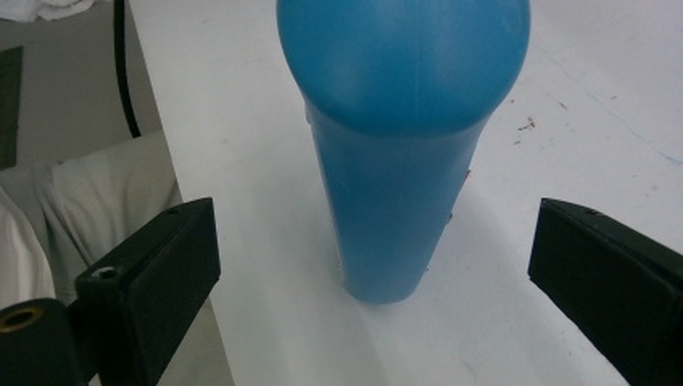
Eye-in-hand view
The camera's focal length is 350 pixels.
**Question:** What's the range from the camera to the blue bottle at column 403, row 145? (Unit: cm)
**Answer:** 6.7 cm

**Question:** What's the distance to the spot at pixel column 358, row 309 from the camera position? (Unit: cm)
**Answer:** 19.8 cm

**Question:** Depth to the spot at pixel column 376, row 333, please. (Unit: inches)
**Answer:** 7.5 in

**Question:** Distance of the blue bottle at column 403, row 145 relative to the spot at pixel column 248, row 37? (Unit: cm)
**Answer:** 29.4 cm

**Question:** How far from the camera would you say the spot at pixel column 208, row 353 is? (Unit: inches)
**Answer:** 11.9 in

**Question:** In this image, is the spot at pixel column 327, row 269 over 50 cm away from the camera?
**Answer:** no

